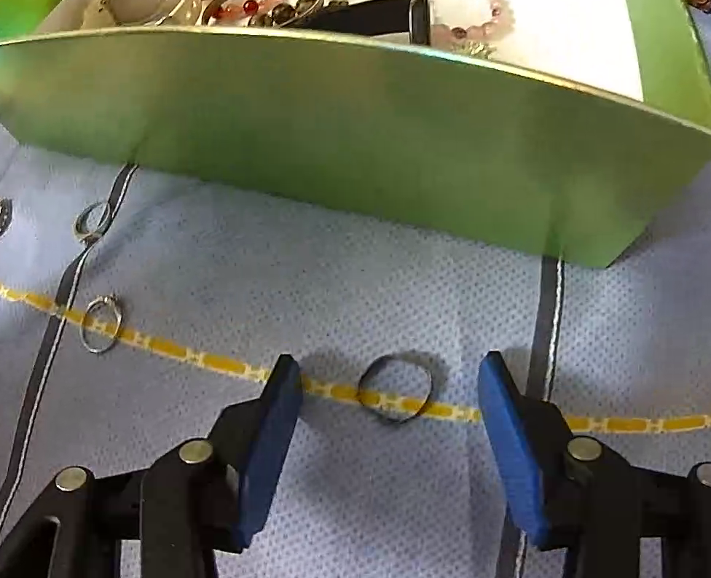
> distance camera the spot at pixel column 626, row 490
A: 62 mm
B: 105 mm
A
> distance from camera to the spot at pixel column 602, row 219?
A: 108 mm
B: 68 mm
A
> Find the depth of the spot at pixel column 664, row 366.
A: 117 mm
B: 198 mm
A
